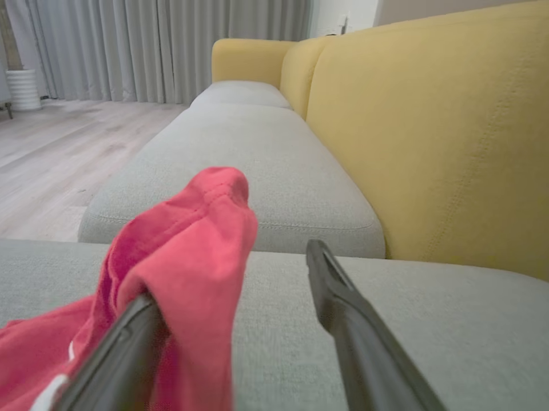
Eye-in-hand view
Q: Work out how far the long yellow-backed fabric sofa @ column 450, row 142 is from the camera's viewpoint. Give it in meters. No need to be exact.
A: Its depth is about 0.4 meters.
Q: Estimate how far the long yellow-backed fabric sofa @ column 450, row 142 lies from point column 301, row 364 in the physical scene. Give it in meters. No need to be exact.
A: That's roughly 0.4 meters.
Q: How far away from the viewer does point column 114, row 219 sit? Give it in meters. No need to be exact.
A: I'd say 0.5 meters.
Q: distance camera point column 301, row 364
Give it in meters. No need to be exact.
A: 0.2 meters, roughly.
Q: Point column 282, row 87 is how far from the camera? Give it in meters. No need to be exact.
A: Point column 282, row 87 sits about 2.3 meters away.
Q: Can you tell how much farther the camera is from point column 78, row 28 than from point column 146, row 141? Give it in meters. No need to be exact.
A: 0.9 meters more distance.
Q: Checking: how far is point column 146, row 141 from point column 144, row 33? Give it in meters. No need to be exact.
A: It's about 1.8 meters.
